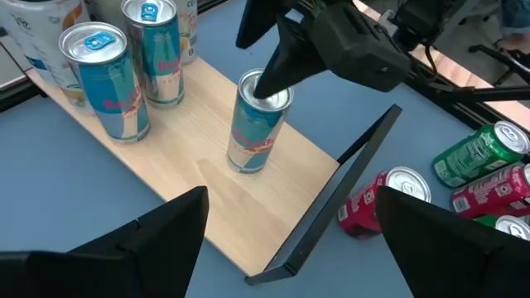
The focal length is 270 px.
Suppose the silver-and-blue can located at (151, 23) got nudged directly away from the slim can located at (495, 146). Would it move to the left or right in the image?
Left.
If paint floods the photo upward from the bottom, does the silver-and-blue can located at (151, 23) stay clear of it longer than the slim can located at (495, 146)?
Yes.
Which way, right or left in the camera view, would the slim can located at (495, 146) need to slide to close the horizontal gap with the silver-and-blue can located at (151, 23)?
Left.
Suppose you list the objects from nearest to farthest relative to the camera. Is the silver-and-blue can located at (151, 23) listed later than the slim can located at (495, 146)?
No.
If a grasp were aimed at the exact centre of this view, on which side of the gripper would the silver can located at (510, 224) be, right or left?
Right.
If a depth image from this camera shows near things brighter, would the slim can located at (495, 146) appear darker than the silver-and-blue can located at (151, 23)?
Yes.
